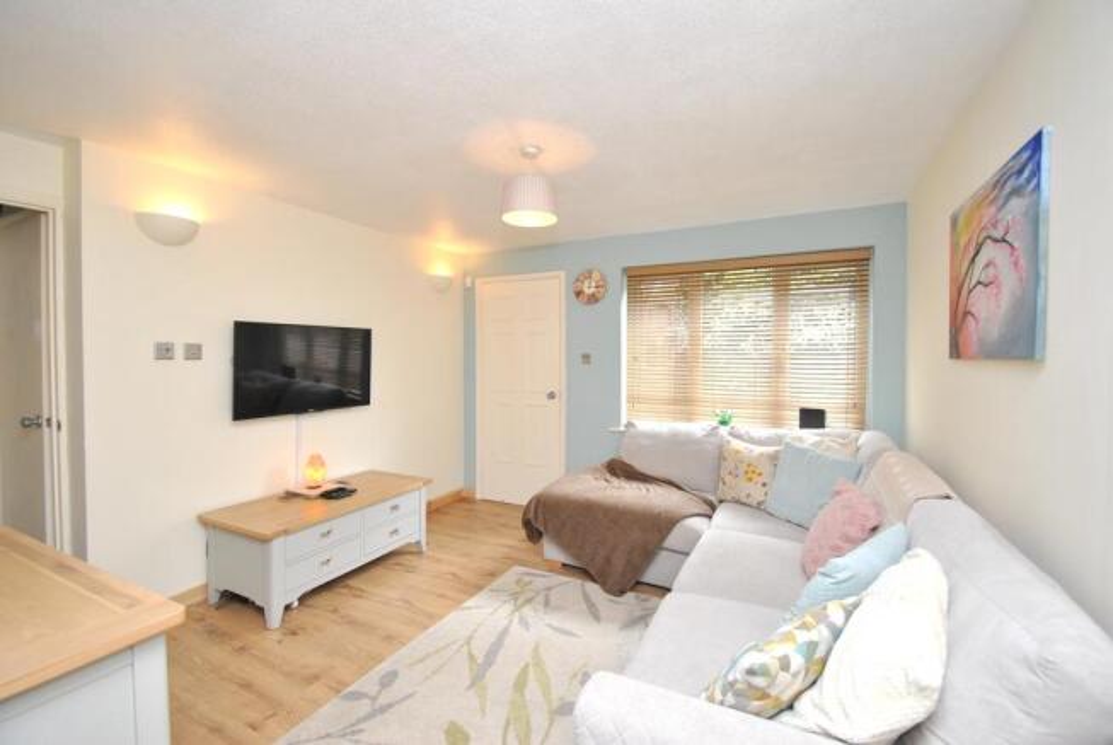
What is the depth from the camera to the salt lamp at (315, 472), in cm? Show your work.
Edge pixels: (315, 452), (315, 486)
Actual size across the line of sight ≈ 21.3 cm
Size in pixels = 486 − 452 = 34 px
Focal length ≈ 460 px
Distance = focal length × actual size / size in pixels = 460 × 21.3 / 34 = 288.2 cm
